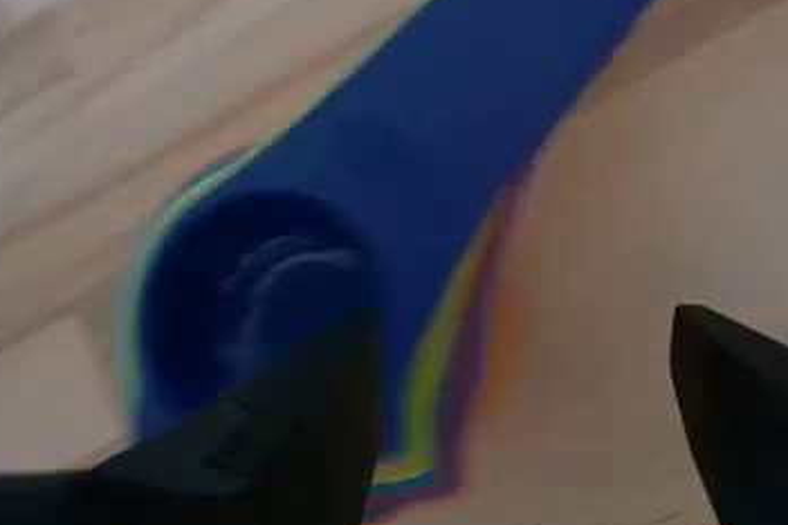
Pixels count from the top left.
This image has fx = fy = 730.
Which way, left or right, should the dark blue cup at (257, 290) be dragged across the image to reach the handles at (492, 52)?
Right.
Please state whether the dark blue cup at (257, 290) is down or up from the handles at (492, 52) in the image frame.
Down.
